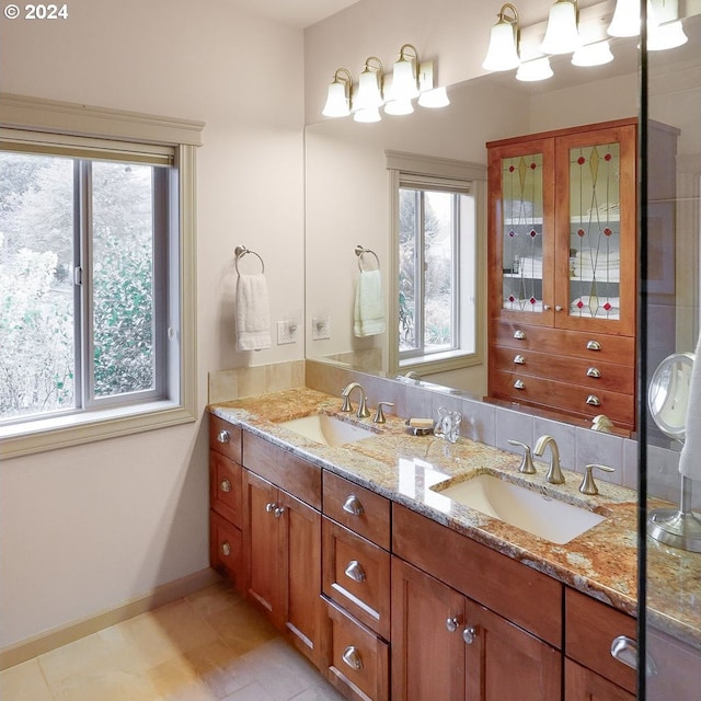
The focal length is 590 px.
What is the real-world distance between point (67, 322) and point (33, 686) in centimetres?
130

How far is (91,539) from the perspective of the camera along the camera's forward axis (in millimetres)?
2318

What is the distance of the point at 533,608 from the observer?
4.15 ft

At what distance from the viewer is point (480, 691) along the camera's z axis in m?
1.41

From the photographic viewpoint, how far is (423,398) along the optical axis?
89.3 inches

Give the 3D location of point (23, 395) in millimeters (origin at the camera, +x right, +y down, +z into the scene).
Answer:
(-1235, 172, 2229)

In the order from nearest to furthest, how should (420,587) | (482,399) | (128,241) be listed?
(420,587), (482,399), (128,241)

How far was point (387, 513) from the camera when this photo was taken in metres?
1.64

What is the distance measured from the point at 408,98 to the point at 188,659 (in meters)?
2.24

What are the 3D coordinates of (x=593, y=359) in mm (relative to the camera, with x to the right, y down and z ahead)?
(715, 27, 1739)

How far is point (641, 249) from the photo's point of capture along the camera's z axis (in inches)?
27.5

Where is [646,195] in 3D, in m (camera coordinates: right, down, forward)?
(0.35, -0.18, 0.69)

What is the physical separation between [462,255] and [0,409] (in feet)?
5.85

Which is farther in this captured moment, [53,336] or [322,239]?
[322,239]

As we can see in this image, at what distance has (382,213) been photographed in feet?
8.03

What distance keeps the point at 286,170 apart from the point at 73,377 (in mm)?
1298

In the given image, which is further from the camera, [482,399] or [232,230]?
[232,230]

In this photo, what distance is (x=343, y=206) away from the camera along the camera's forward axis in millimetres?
2654

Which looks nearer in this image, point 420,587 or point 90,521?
point 420,587

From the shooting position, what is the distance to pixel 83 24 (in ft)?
6.97

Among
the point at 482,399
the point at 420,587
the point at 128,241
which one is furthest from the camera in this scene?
the point at 128,241

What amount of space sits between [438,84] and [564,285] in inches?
35.4

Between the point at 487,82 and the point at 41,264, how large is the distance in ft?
5.69
